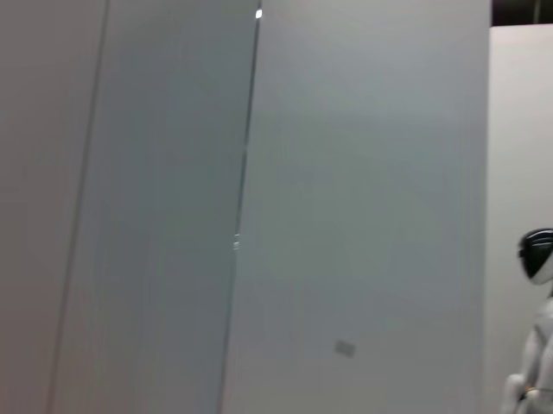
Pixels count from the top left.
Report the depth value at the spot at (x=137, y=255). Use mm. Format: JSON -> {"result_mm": 652}
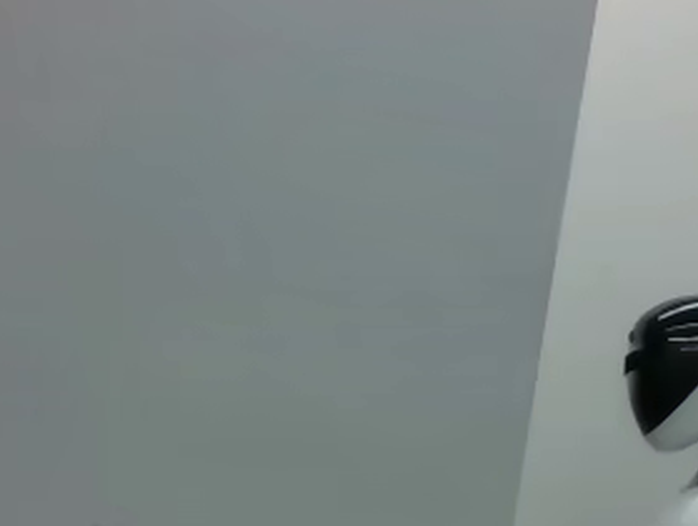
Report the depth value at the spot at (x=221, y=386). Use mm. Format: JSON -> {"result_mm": 796}
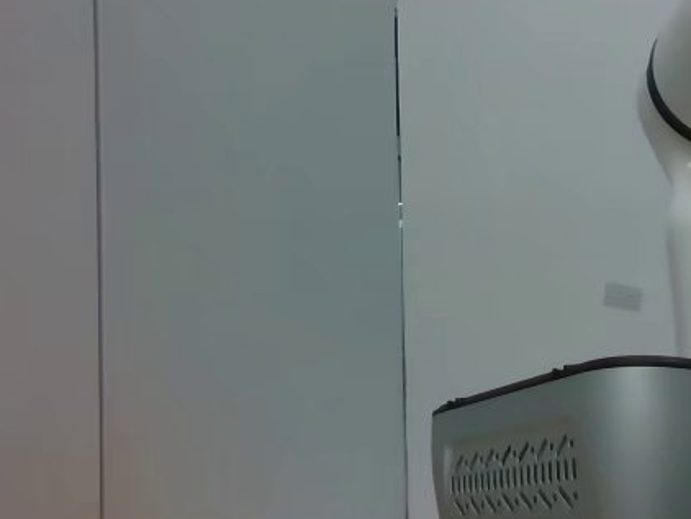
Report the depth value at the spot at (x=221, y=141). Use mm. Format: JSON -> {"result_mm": 677}
